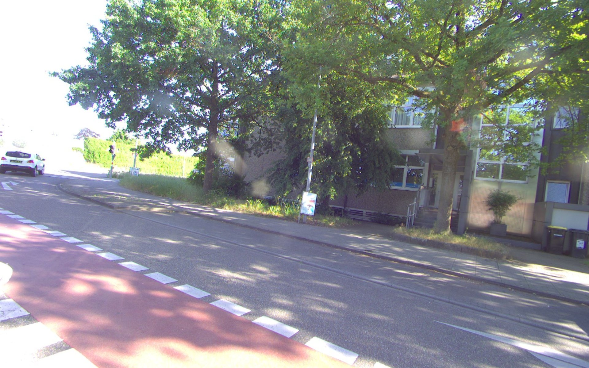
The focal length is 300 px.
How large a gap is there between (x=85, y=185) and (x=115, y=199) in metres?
6.94

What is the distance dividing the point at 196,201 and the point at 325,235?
8.02m

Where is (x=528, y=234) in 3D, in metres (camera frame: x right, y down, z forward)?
(11.85, 2.08, 15.41)

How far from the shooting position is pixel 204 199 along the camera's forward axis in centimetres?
1593

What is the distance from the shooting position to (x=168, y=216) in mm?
10904

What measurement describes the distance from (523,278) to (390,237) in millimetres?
4320

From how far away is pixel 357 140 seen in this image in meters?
16.1

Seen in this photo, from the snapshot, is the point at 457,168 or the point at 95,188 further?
the point at 95,188

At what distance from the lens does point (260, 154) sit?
2240 centimetres

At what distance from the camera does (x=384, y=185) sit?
50.1 feet

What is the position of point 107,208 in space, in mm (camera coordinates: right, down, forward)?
(-6996, 589, 11269)

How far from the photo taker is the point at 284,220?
12.3 meters

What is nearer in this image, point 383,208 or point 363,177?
point 363,177

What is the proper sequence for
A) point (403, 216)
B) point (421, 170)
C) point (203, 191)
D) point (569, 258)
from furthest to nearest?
point (421, 170)
point (403, 216)
point (203, 191)
point (569, 258)

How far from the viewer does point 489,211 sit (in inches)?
640

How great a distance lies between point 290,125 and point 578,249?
12057 millimetres

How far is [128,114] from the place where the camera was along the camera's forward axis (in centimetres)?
1546

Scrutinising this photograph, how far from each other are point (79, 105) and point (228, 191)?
8.53 metres

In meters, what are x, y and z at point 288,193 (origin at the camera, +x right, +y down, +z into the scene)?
(-0.34, 0.07, 13.92)

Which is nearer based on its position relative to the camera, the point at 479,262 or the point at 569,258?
the point at 479,262

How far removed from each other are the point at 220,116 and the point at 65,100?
7841mm

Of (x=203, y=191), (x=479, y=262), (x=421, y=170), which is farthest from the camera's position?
(x=421, y=170)

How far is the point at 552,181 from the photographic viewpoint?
15654mm
